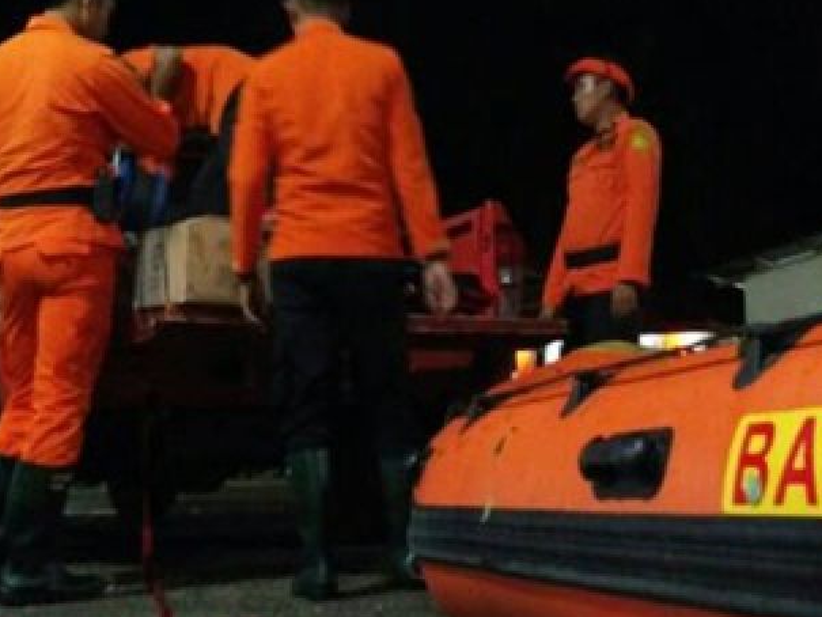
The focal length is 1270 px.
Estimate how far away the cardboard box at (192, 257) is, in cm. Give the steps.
Edges: (133, 280), (236, 280)
Actual size ≈ 32.2 cm
Apparent size = 236 − 133 = 103 px
Depth = focal length × actual size ÷ apparent size = 1270 × 32.2 ÷ 103 = 397.0 cm
